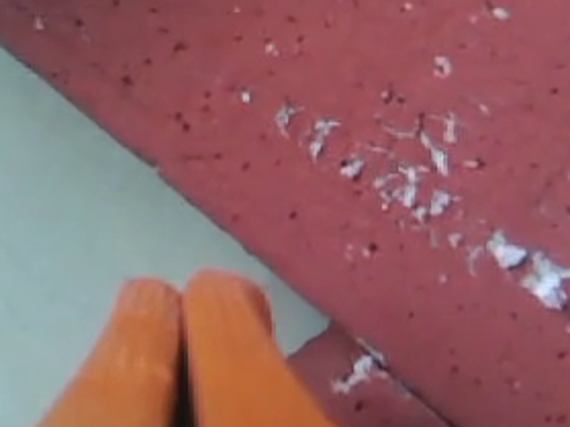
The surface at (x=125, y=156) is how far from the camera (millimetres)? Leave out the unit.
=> 214
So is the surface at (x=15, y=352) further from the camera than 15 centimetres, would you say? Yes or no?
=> yes
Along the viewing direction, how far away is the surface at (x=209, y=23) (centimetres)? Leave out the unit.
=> 16.5
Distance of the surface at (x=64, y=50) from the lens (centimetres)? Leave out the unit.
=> 16.5
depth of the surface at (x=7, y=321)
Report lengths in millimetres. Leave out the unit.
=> 218
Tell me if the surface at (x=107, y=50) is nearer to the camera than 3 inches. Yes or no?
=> no
